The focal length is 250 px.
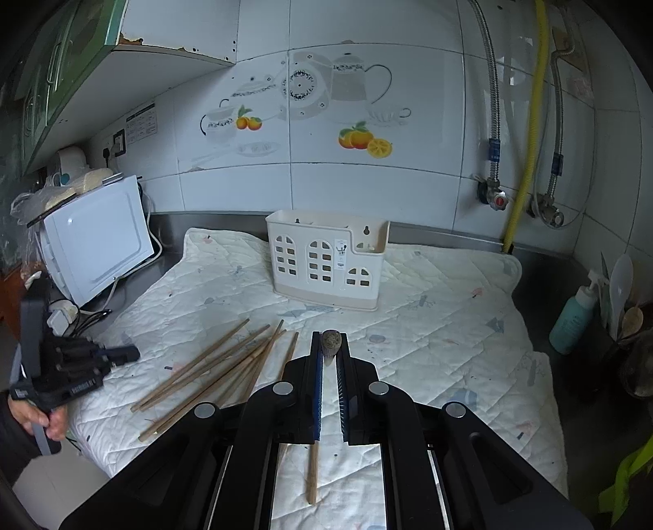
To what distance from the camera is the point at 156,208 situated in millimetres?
625

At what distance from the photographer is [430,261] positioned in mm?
449

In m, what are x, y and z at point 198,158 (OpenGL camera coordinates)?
(-0.311, 0.291, -0.510)

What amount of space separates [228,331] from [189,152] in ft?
1.51

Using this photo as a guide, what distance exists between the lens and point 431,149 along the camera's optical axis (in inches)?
15.00

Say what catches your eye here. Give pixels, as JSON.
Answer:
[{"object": "desk", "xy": [563, 359]}]

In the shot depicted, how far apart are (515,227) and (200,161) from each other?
71.4 cm

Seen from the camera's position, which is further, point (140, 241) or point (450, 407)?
point (140, 241)

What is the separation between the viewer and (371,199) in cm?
46.3

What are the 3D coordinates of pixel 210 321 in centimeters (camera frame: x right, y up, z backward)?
(-19.4, -7.5, -38.9)

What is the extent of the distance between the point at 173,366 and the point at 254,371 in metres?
0.13

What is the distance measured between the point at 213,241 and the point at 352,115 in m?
0.42

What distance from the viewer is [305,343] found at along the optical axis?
35.5 centimetres

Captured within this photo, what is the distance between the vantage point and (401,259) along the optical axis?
466mm

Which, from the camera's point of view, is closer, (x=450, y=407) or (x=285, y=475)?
(x=450, y=407)

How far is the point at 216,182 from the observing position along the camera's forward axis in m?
0.53

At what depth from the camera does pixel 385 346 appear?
348mm

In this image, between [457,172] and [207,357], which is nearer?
[207,357]
